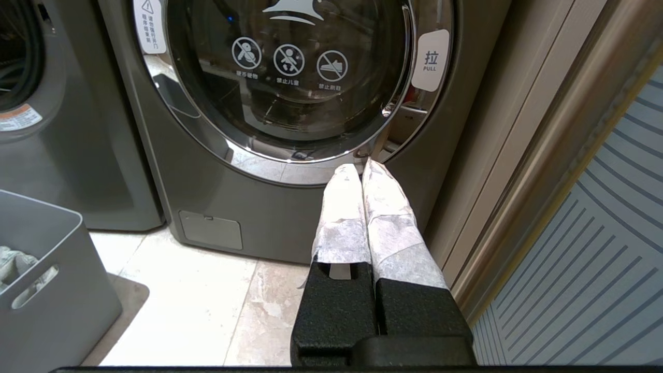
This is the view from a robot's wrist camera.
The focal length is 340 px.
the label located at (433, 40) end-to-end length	3.7 inches.
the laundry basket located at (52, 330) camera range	22.9 inches.
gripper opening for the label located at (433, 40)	2.0 inches.
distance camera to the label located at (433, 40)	21.5 inches.
